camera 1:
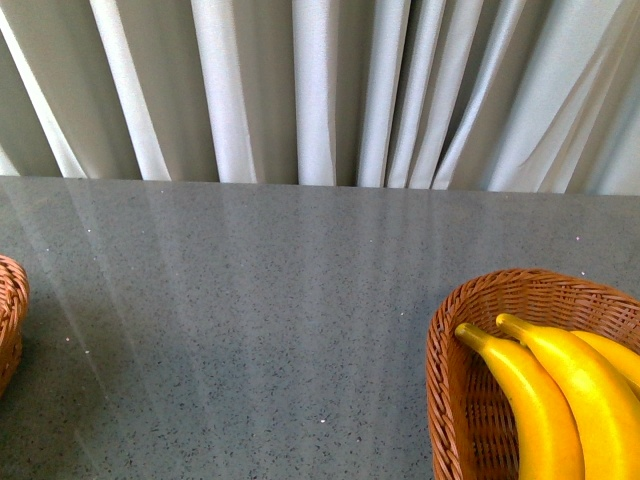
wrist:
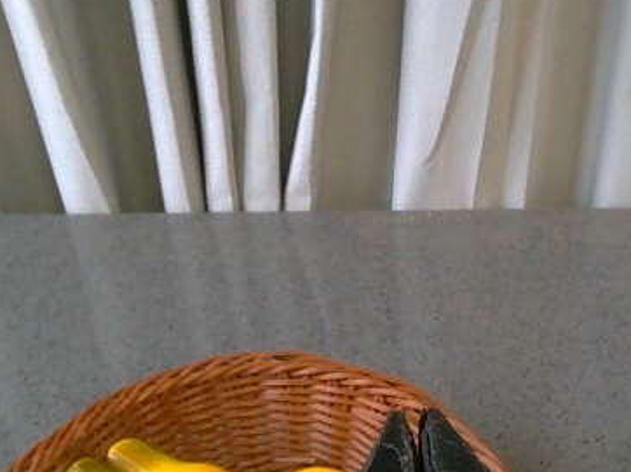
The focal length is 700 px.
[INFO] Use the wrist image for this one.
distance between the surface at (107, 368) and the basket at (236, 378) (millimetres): 145
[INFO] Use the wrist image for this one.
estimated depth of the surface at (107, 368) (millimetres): 472
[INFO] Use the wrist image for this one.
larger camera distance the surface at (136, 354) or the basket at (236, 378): surface at (136, 354)
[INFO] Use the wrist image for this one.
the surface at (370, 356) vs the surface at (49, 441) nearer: surface at (49, 441)
